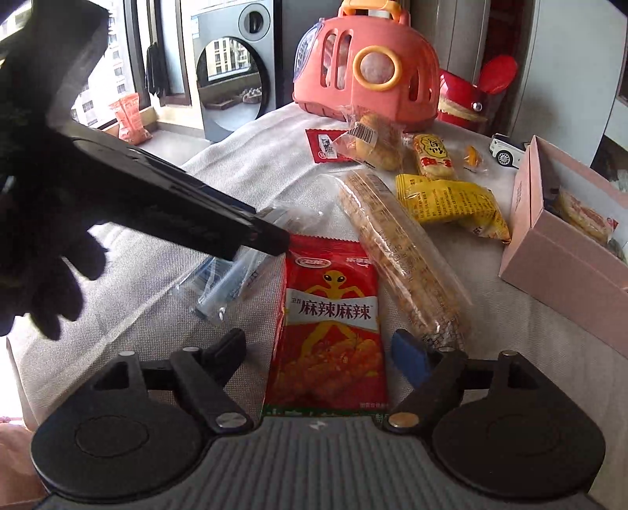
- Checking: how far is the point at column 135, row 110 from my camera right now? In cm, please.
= 157.6
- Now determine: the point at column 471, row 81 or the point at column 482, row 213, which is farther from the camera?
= point at column 471, row 81
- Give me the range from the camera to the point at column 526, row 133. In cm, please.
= 97.1
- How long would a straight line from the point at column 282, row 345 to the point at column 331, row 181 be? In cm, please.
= 17.3
